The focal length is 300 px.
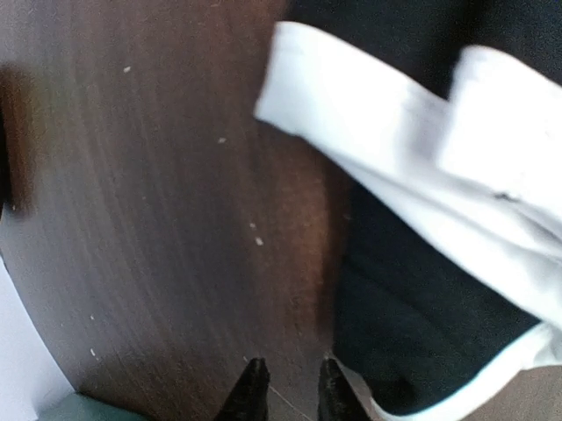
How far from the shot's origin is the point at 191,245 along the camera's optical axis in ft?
0.348

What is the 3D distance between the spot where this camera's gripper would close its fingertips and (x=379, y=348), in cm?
3.1

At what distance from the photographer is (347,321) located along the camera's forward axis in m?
0.089

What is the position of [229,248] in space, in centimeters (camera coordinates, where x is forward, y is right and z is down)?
(10.0, -2.0, 1.0)

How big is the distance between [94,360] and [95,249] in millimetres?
134

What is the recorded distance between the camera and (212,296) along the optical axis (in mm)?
111

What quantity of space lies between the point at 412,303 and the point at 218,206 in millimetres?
68

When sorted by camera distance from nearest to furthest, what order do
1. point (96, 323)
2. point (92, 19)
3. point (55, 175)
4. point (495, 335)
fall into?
point (495, 335), point (92, 19), point (55, 175), point (96, 323)

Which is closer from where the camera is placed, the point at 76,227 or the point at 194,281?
the point at 194,281

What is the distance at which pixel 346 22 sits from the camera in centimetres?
6.4

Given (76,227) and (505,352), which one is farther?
(76,227)

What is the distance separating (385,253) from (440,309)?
0.077 ft

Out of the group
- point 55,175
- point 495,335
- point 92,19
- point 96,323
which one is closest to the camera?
point 495,335

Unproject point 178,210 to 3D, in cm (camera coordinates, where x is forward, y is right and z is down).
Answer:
(10.3, -4.0, -0.3)

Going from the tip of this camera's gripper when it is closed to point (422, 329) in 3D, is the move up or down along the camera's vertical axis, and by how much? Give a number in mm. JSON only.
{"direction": "up", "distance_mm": 21}

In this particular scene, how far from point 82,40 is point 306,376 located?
17.9 centimetres

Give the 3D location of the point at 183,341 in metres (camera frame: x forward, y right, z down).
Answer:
(0.129, -0.051, 0.059)

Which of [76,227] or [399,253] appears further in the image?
[76,227]

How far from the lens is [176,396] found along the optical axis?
6.15 inches

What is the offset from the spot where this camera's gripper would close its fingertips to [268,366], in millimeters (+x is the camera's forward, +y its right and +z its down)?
(21, -10, 9)

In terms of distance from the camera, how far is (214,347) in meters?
0.122

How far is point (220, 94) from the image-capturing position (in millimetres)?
83

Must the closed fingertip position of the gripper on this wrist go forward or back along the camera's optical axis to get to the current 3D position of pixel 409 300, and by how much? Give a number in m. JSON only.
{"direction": "back", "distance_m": 0.017}

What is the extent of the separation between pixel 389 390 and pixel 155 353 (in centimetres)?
12.6

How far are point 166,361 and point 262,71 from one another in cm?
15.2

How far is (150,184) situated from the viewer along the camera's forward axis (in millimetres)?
104

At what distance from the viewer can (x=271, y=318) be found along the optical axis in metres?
0.104
